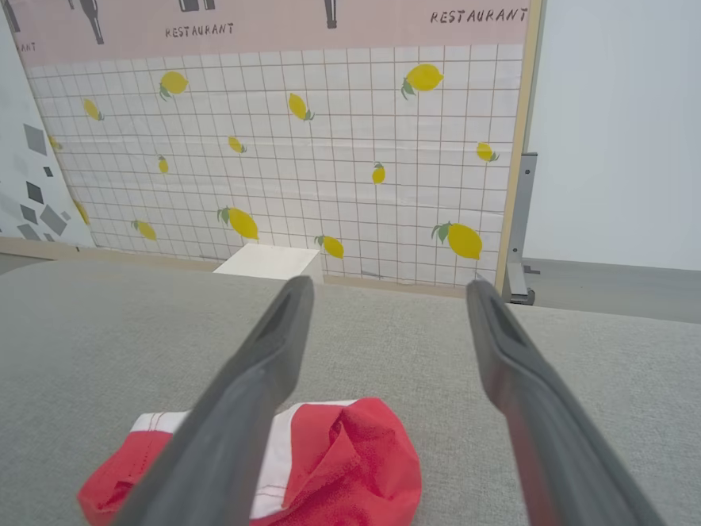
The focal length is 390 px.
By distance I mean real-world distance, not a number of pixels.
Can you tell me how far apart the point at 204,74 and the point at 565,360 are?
2.988 ft

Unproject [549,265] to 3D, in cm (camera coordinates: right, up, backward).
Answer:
(52.5, -0.6, -100.3)

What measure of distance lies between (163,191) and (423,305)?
919 millimetres

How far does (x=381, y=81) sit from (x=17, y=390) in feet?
2.398

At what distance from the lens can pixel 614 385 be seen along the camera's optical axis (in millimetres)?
309

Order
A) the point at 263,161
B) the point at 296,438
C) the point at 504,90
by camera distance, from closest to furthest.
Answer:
the point at 296,438, the point at 504,90, the point at 263,161

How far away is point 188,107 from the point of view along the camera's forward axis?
94.4cm

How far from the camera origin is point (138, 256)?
124.1 cm

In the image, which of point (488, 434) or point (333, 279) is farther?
point (333, 279)

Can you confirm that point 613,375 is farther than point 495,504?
Yes

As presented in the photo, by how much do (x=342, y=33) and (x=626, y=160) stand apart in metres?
0.668

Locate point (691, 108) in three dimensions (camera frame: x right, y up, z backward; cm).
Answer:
(69.9, 31.8, -73.9)

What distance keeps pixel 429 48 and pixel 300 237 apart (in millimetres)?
536

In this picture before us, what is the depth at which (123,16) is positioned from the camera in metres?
0.881

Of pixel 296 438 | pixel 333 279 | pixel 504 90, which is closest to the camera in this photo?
pixel 296 438

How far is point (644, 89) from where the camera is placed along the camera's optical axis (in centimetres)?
75.0

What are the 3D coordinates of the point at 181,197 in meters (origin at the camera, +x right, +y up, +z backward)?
(-0.454, 0.176, -1.089)

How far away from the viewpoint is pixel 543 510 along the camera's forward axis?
61mm

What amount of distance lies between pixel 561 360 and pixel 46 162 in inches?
55.05

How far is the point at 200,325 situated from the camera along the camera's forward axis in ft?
1.379

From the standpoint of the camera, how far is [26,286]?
1.788 ft

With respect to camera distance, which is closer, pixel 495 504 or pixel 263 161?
pixel 495 504

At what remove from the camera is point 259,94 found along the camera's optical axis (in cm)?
87.3
